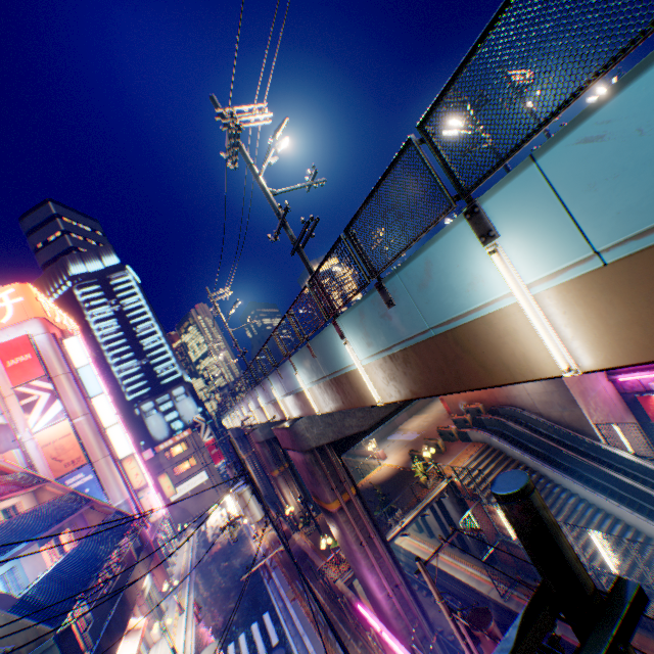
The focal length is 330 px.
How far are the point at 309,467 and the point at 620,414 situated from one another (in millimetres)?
22537

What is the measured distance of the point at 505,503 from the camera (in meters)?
1.62

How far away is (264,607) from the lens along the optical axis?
20094 mm

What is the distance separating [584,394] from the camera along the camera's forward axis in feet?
72.6

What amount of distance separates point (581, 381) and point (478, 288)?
23.8m

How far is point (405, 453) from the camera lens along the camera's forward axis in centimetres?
2995

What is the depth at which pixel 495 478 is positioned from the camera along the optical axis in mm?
1758

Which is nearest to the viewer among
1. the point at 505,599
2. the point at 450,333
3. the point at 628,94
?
the point at 628,94

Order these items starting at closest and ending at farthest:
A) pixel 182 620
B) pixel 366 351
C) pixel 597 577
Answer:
1. pixel 366 351
2. pixel 597 577
3. pixel 182 620

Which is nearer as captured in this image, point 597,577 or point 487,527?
point 597,577

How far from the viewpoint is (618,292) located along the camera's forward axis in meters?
3.44

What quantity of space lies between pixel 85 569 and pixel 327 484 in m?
13.1

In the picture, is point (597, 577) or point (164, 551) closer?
point (597, 577)

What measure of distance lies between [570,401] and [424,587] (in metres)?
17.2

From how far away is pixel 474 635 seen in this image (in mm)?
10742

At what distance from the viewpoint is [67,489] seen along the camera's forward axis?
26094 millimetres

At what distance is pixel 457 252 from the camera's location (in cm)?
480

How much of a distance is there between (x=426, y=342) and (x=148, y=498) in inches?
1454

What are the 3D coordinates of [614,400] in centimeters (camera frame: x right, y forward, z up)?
(2027, 2305, -515)

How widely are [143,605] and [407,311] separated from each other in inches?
1164

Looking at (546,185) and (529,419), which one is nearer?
(546,185)

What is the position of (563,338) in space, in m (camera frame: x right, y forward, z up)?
(2.97, 4.10, -0.15)

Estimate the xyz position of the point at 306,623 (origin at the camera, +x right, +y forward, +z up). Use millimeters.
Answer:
(-1061, 16562, -15036)
